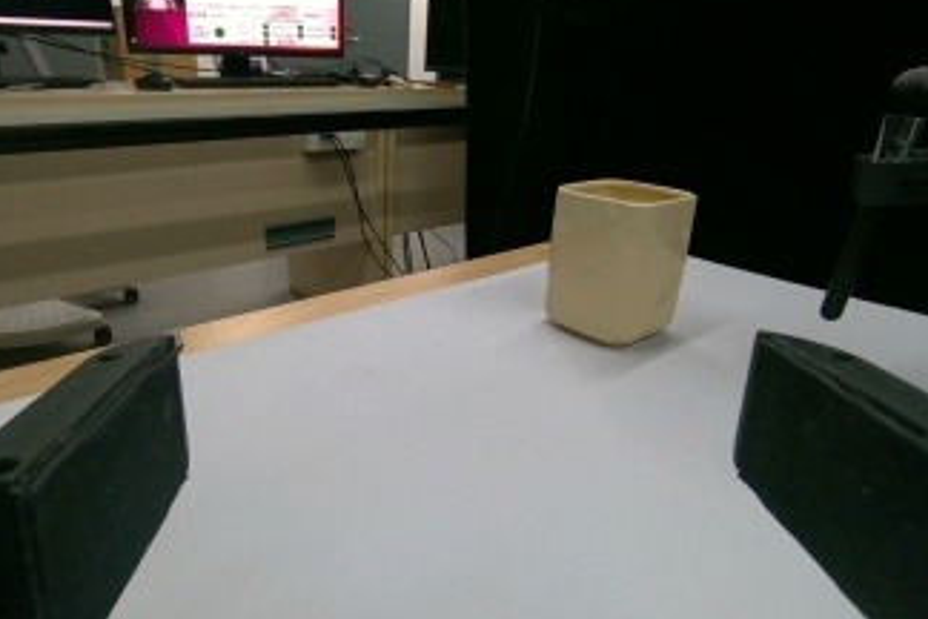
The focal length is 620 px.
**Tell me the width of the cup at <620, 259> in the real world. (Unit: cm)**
9.8 centimeters.

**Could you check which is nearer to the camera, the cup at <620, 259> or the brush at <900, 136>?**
The brush.

